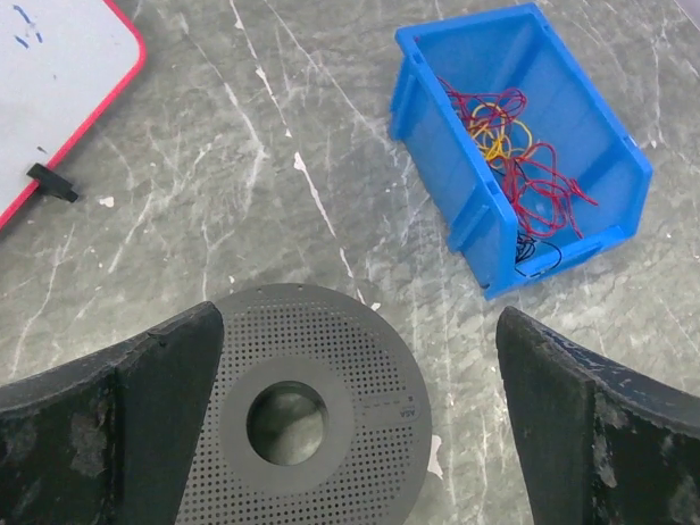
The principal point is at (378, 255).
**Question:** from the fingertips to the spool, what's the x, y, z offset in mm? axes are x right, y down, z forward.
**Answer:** (-40, 50, 203)

